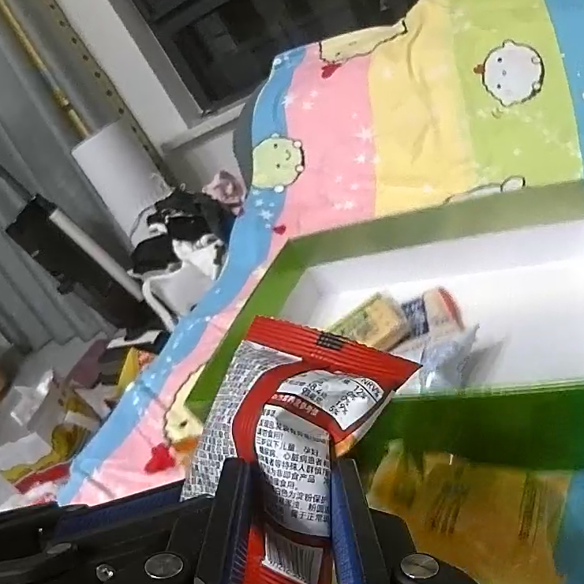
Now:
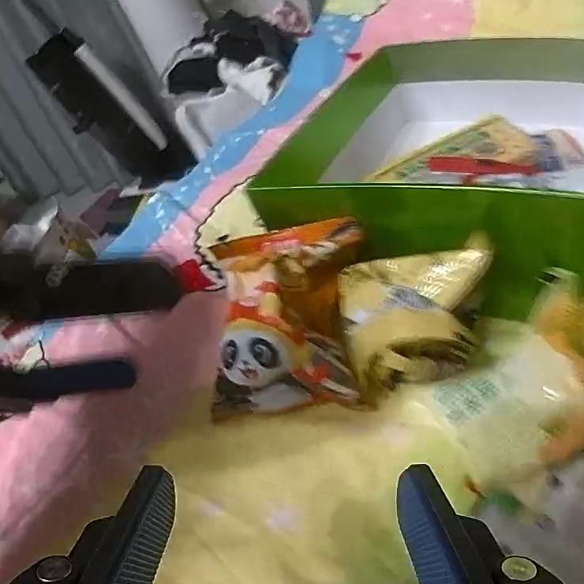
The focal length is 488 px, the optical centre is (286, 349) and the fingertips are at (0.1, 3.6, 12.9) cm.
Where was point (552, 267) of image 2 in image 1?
[389, 443]
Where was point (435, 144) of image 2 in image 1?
[338, 321]
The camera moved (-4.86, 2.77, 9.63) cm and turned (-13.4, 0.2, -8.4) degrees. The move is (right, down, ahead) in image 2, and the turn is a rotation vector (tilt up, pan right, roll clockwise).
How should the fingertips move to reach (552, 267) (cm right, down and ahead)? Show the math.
Same point in image 1: (389, 443)
Lens distortion: too large to triangulate
Estimated depth ~ 16.6 cm
Right of the camera ~ 10.2 cm
Down from the camera ~ -3.2 cm
Offset = (right, down, depth) - fingertips = (10.2, -3.2, 16.6) - (0.1, 3.6, 12.9) = (10.1, -6.8, 3.7) cm
Would the fingertips close on that exact spot? no
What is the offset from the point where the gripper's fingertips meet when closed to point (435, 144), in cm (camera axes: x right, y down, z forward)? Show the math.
Same point in image 1: (338, 321)
Lens distortion: too large to triangulate
Estimated depth ~ 26.8 cm
Right of the camera ~ 9.0 cm
Down from the camera ~ -12.5 cm
Offset = (right, down, depth) - fingertips = (9.0, -12.5, 26.8) - (0.1, 3.6, 12.9) = (8.9, -16.1, 13.9) cm
Would the fingertips close on that exact spot? no
